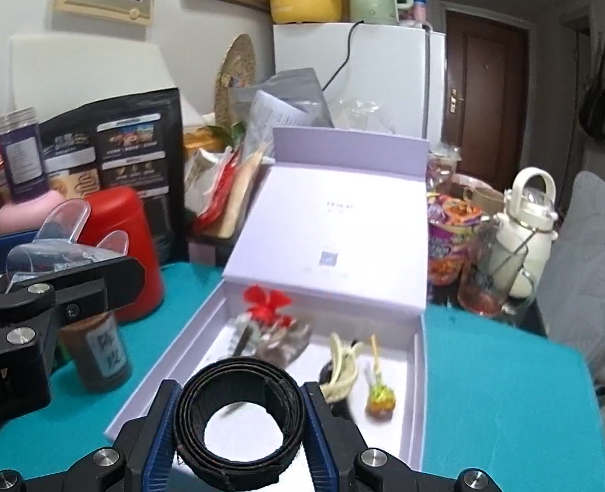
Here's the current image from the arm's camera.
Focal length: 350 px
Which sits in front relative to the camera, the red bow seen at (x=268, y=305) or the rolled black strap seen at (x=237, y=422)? The rolled black strap
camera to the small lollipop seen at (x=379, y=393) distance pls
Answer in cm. 28.7 centimeters
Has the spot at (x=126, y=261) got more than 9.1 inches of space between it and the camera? No
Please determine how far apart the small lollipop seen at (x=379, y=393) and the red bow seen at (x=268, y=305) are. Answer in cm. 13.1 centimeters
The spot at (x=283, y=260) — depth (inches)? 15.4 inches
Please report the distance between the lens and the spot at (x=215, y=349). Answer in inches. 14.1 inches
